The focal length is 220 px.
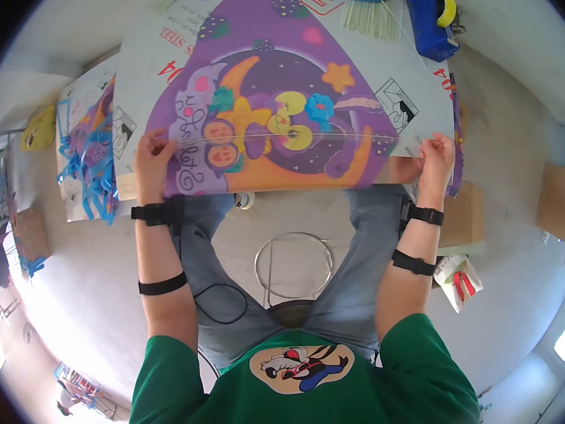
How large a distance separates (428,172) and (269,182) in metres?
0.292

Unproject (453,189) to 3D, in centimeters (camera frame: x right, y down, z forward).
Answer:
(73.2, -10.2, 72.0)

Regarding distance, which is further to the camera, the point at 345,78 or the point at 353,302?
the point at 353,302

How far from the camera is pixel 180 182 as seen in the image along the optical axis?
399mm

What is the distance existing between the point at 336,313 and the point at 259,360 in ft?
0.711

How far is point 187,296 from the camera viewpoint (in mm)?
343

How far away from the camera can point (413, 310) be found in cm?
29.7

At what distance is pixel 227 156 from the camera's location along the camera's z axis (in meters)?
0.385

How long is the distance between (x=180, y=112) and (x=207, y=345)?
0.485 metres

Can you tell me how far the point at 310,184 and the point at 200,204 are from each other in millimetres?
282

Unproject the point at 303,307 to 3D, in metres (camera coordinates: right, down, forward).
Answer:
(0.052, 0.249, 0.528)

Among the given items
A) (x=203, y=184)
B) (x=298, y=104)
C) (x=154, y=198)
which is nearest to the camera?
(x=154, y=198)

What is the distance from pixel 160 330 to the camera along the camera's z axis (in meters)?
0.279

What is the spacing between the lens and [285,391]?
198mm

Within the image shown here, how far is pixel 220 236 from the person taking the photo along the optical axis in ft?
3.065

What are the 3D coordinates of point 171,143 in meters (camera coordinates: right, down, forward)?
(-0.203, -0.124, 0.345)

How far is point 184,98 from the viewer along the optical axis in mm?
353

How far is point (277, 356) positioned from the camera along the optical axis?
0.279 m

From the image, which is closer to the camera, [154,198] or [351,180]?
[154,198]

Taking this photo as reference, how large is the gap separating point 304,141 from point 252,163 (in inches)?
4.04

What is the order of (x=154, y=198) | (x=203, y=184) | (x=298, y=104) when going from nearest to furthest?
(x=154, y=198) < (x=298, y=104) < (x=203, y=184)

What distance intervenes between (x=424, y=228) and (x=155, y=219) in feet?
1.507

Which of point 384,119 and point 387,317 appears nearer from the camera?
point 387,317
